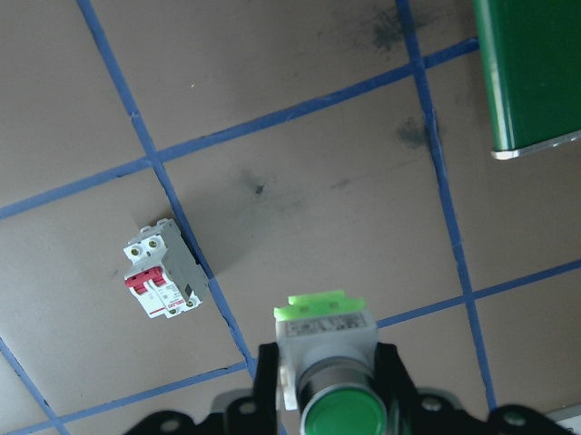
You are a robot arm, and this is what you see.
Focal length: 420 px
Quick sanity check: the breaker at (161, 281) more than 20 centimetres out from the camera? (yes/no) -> Yes
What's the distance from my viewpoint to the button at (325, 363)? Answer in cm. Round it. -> I'd say 14 centimetres.
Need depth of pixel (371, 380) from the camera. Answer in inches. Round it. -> Depth: 5 inches.
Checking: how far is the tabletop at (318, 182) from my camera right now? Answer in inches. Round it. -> 15 inches.
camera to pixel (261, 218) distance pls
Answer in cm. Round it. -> It's 40 centimetres away.
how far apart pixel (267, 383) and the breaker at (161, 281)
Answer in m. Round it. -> It comes to 0.26 metres.
